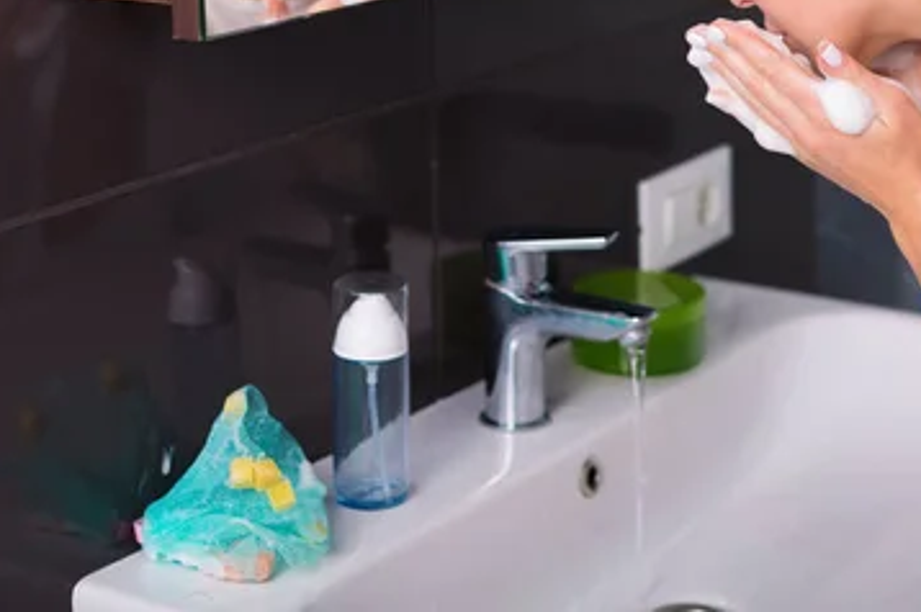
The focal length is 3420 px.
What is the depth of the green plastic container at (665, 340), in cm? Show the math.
Edge pixels: (571, 345), (704, 344)
Actual span ≈ 10.2 cm
Span in the image = √((704 - 571)² + (345 - 344)²) = 133 px
Depth = focal length × actual span / span in the image = 3420 × 10.2 / 133 = 262.3 cm
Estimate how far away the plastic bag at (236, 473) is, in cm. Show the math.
Edge pixels: (260, 391), (144, 551)
Actual span ≈ 12.8 cm
Span in the image = √((260 - 144)² + (551 - 391)²) = 198 px
Depth = focal length × actual span / span in the image = 3420 × 12.8 / 198 = 221.1 cm
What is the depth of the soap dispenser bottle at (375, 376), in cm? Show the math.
Edge pixels: (371, 271), (374, 509)
Actual span ≈ 16.2 cm
Span in the image = √((374 - 371)² + (509 - 271)²) = 238 px
Depth = focal length × actual span / span in the image = 3420 × 16.2 / 238 = 232.8 cm
